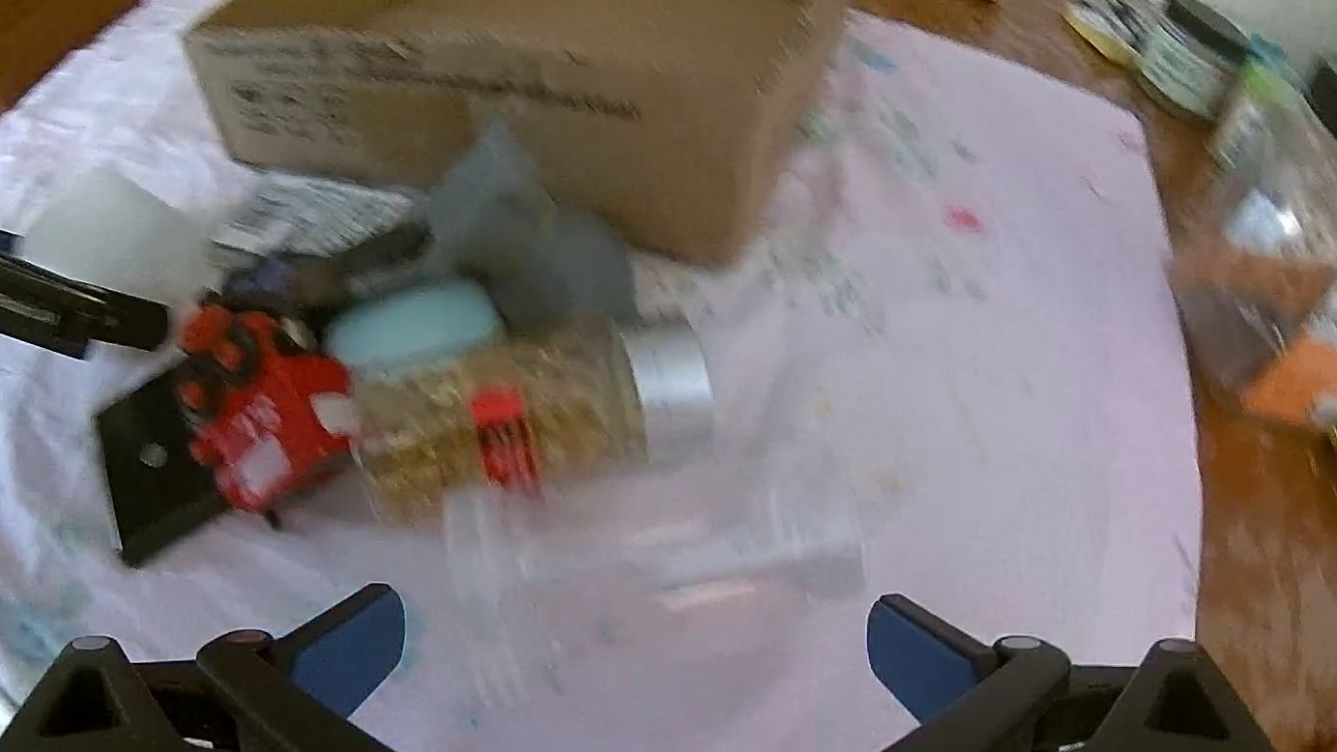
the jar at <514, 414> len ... 9.0 cm.
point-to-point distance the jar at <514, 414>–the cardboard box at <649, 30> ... 26.0 cm.
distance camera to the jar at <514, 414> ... 17.2 cm.
